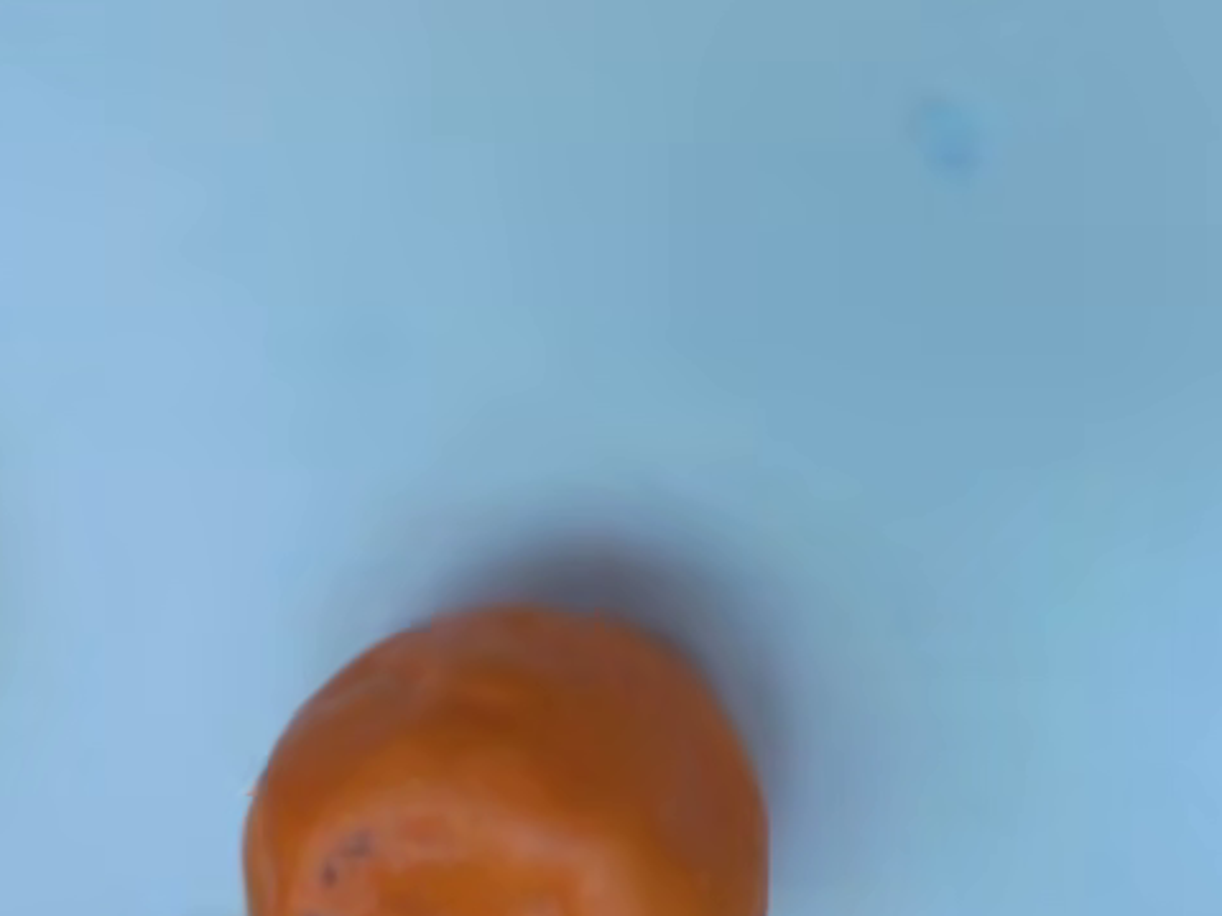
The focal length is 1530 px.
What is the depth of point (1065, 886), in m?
0.251
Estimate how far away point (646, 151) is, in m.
0.220
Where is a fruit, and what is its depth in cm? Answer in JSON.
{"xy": [506, 853], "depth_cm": 17.9}
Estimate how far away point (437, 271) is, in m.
0.228
